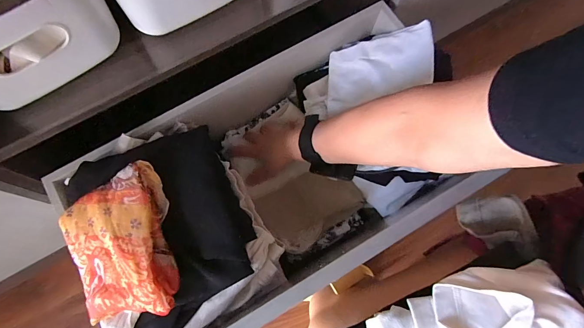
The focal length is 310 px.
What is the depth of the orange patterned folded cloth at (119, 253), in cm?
37.7
